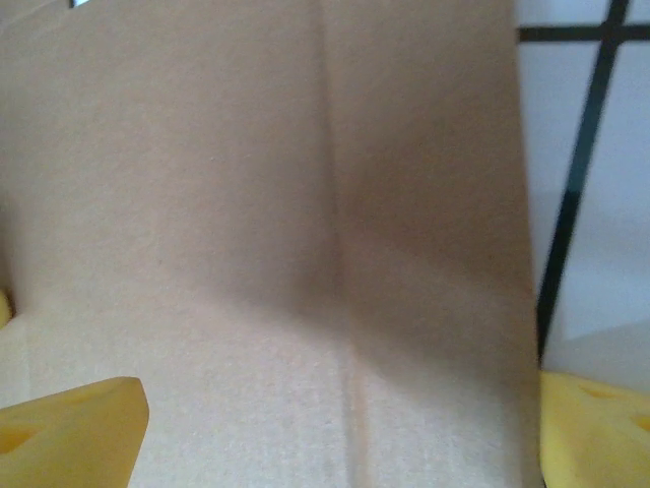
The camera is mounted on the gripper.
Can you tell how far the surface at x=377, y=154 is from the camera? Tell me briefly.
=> 10.7cm or so.
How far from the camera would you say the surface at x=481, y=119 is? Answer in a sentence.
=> Its depth is about 9.6cm.
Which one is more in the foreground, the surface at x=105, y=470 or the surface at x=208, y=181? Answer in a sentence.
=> The surface at x=105, y=470 is nearer the lens.
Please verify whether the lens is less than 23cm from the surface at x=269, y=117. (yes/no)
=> Yes
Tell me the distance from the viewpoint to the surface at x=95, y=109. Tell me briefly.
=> About 15.4cm.
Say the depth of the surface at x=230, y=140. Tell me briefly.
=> About 12.7cm from the camera.
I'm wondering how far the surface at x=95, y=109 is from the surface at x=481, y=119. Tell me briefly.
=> Straight line: 14.1cm.
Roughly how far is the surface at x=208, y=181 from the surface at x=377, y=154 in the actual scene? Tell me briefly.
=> roughly 5.8cm
